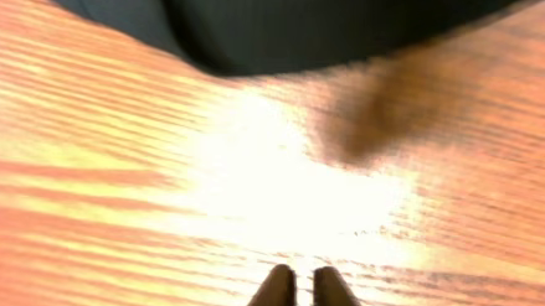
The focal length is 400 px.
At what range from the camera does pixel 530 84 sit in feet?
0.296

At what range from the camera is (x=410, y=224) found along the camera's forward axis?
0.384 ft

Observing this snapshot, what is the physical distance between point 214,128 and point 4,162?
0.270ft

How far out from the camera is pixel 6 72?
128 mm

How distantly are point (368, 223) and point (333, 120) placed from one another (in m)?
0.035

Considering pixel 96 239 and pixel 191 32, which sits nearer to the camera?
pixel 191 32

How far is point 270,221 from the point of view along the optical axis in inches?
5.09

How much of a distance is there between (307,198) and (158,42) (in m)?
0.061

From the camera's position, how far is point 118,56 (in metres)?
0.115

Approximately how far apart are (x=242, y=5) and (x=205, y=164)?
50mm

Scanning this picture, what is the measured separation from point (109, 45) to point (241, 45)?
39 millimetres

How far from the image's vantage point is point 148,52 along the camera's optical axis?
112 mm

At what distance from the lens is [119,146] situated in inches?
5.14

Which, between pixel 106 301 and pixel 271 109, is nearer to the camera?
pixel 271 109

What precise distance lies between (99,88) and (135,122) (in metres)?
0.014

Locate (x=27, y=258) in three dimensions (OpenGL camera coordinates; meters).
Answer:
(-0.097, -0.042, -0.169)

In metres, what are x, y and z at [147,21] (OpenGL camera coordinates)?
(-0.032, 0.034, -0.106)

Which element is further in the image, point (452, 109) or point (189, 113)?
point (189, 113)

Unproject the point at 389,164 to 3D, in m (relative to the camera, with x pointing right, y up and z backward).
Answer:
(0.032, -0.003, -0.110)

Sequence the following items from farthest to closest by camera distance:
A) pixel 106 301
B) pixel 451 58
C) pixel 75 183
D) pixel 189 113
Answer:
pixel 106 301
pixel 75 183
pixel 189 113
pixel 451 58

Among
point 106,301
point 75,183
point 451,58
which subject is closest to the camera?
point 451,58

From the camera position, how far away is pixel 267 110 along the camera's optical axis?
11.1 cm

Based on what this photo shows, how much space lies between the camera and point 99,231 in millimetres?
151
